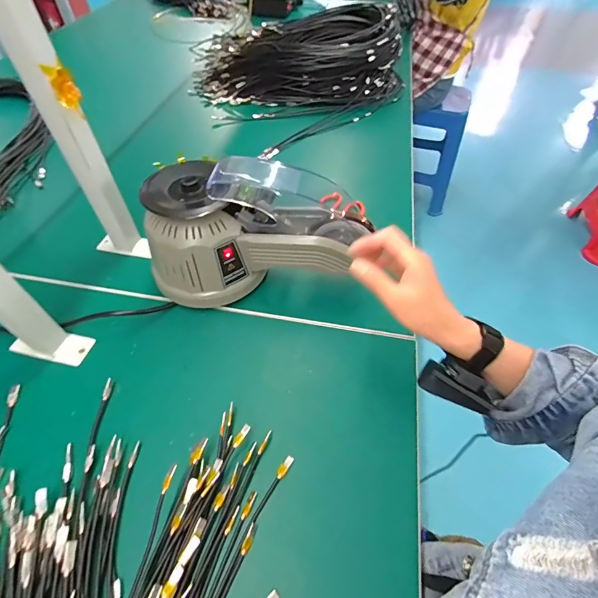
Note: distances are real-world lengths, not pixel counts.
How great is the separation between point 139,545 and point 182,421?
0.115 m

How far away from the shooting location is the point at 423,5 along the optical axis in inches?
50.29

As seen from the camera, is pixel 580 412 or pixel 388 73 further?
pixel 388 73

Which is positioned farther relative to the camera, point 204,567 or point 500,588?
point 204,567

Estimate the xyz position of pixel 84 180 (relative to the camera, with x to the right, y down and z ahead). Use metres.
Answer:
(-0.277, -0.153, 0.450)

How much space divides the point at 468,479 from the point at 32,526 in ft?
3.248

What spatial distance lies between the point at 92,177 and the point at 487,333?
1.639 ft

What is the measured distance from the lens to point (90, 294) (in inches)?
19.75

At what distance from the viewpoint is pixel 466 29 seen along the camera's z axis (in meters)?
1.269

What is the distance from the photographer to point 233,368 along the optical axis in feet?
1.406

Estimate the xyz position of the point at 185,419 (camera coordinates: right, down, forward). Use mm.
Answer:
(-128, 136, 394)

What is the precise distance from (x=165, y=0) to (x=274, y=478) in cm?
190.0

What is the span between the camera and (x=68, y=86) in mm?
372

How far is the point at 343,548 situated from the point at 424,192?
180.2cm

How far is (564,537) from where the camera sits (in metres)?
0.206

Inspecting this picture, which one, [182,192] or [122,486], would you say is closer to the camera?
[122,486]

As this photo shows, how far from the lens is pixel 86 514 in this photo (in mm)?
329

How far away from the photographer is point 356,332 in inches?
18.08

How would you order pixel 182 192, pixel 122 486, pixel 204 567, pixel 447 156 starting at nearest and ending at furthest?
pixel 204 567
pixel 122 486
pixel 182 192
pixel 447 156

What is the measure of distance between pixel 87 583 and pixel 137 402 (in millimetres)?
161

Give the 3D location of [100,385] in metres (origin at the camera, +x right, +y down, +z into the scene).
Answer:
(-0.236, 0.103, 0.415)

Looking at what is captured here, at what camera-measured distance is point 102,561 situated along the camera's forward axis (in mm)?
312

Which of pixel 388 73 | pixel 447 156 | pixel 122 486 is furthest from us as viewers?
pixel 447 156
